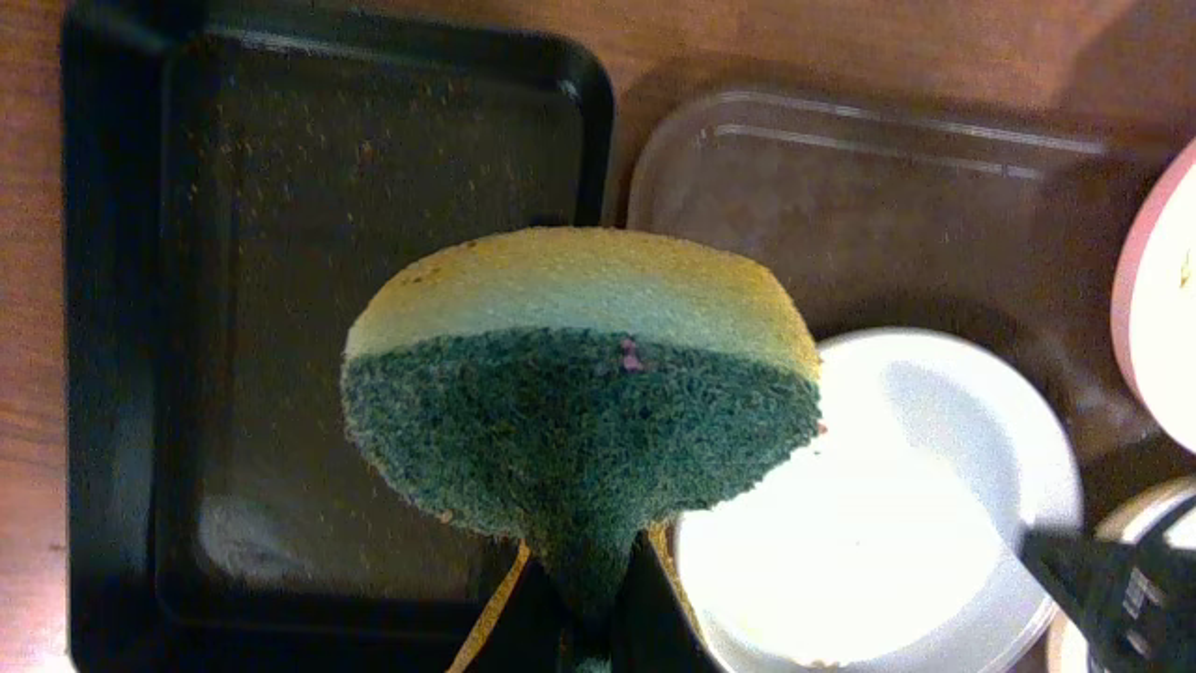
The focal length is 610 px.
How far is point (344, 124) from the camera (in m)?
0.250
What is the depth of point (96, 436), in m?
0.230
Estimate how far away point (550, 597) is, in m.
0.074
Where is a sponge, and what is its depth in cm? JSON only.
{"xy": [580, 374], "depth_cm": 6.9}
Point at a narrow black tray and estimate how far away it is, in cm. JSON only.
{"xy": [305, 143], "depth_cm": 25.0}
